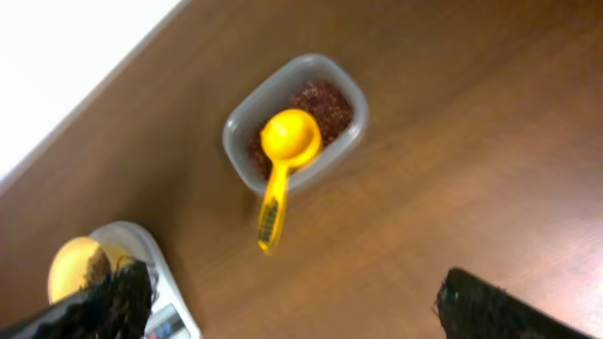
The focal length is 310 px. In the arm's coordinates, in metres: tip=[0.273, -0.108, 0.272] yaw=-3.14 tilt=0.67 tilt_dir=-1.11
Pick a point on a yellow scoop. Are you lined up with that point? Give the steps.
Yellow scoop: at (292, 140)
Going straight down, the gripper lands at: (379, 236)
Error right in the picture ~ -0.089 m
Error up in the picture ~ 0.108 m
Picture right, in the arm's axes = (cos(yaw), sin(yaw)) = (cos(-3.14), sin(-3.14)) = (-1.000, -0.002)
Picture up, in the arm's axes = (-sin(yaw), cos(yaw)) = (0.002, -1.000)
Move = error right * picture right + error up * picture up = -0.089 * (-1.000, -0.002) + 0.108 * (0.002, -1.000) = (0.089, -0.108) m
Goal = tip + move = (0.273, -0.108) + (0.089, -0.108) = (0.362, -0.216) m
Length of the move = sqrt(0.089**2 + (-0.108)**2) = 0.140 m
Lined up (within 0.02 m)? 0.140 >= 0.02, so no
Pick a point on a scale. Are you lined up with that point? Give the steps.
Scale: at (171, 323)
Going straight down, the gripper lands at: (379, 236)
Error right in the picture ~ -0.281 m
Error up in the picture ~ -0.125 m
Picture right, in the arm's axes = (cos(yaw), sin(yaw)) = (cos(-3.14), sin(-3.14)) = (-1.000, -0.002)
Picture up, in the arm's axes = (-sin(yaw), cos(yaw)) = (0.002, -1.000)
Move = error right * picture right + error up * picture up = -0.281 * (-1.000, -0.002) + (-0.125) * (0.002, -1.000) = (0.281, 0.126) m
Goal = tip + move = (0.273, -0.108) + (0.281, 0.126) = (0.554, 0.018) m
Length of the move = sqrt(0.281**2 + 0.126**2) = 0.308 m
Lined up (within 0.02 m)? 0.308 >= 0.02, so no
